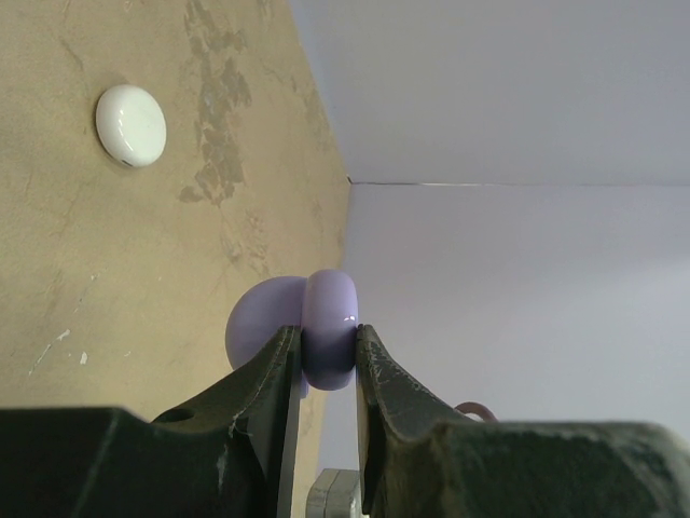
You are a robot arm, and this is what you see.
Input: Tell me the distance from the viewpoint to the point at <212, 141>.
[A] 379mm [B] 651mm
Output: [A]
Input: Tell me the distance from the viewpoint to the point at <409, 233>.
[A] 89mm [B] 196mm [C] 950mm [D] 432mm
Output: [C]
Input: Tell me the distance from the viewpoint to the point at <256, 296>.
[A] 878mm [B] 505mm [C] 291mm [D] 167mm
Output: [D]
